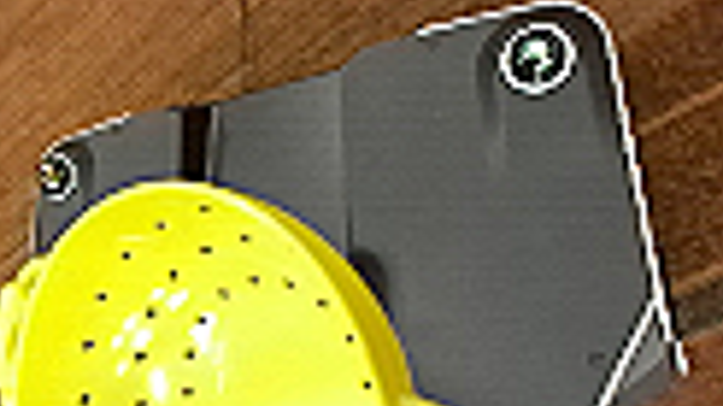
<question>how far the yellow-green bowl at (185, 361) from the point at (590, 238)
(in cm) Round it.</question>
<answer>32 cm</answer>
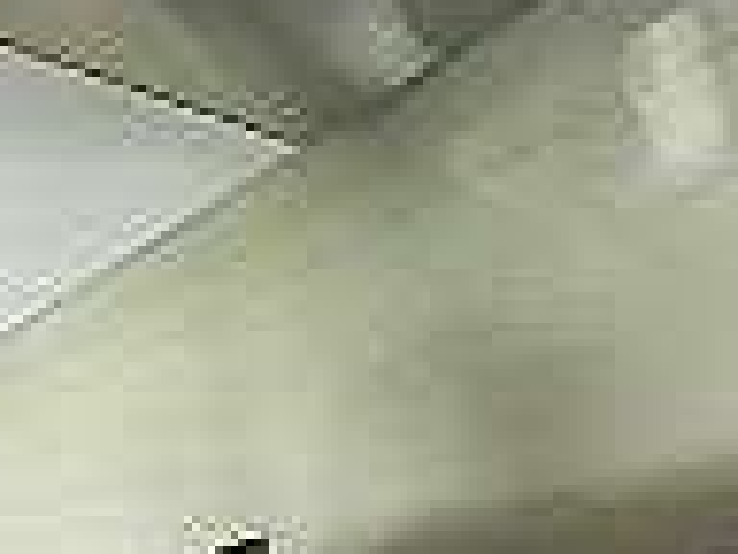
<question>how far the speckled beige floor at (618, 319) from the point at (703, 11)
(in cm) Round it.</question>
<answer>31 cm</answer>
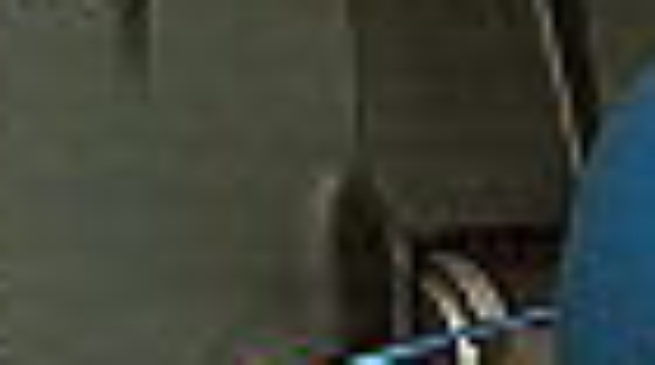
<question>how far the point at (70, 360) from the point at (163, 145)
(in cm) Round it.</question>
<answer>12 cm</answer>
